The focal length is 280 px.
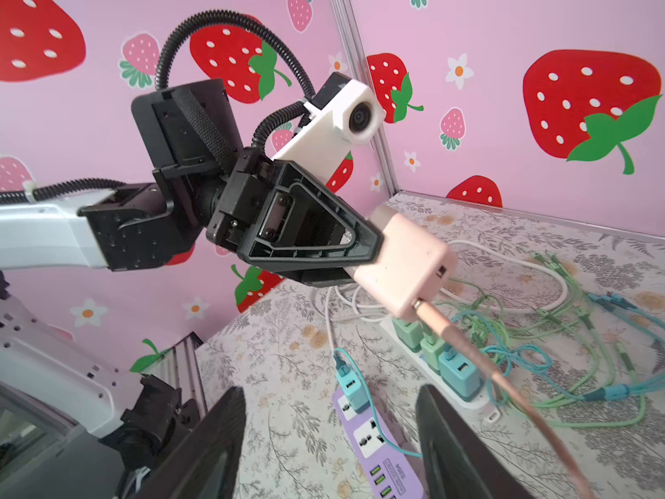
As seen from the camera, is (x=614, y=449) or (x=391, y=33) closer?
(x=614, y=449)

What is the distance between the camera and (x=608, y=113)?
0.434 metres

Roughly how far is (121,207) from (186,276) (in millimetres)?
542

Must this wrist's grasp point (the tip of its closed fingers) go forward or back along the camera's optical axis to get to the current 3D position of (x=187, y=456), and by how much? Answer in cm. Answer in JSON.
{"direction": "back", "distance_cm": 2.9}

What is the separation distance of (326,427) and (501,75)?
2.134ft

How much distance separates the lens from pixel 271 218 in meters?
0.161

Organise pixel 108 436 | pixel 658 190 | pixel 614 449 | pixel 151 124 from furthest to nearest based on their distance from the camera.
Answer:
pixel 658 190, pixel 108 436, pixel 614 449, pixel 151 124

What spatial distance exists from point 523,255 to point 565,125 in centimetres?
22.1

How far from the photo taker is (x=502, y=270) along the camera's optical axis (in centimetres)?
51.0

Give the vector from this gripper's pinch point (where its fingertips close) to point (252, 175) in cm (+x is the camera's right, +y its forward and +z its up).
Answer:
(-5.0, 7.8, 9.2)

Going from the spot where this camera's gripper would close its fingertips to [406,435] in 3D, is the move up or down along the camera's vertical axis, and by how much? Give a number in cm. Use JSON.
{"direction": "down", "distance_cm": 17.7}

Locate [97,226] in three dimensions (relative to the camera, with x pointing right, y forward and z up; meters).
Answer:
(-0.174, 0.204, 0.016)

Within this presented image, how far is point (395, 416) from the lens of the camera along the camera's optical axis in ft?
1.288

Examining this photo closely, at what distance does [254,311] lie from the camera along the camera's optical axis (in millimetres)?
705

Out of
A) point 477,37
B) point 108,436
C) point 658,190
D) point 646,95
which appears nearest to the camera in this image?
point 108,436

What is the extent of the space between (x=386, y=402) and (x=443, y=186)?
1.880ft

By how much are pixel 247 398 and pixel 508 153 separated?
2.277 ft

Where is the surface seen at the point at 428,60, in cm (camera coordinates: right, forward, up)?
(21.5, 61.9, 39.4)

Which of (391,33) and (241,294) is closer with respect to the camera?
(391,33)

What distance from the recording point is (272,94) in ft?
2.229

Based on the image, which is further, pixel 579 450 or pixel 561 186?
pixel 561 186

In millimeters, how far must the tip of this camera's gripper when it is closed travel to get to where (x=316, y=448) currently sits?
373

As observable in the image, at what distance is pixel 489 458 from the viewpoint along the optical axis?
6.7cm

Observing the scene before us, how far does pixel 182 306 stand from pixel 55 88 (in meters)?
0.472

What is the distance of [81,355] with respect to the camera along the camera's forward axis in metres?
0.324

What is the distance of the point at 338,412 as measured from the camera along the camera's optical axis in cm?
39.5

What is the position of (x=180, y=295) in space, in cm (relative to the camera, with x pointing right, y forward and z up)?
(-38.1, 69.8, -10.6)
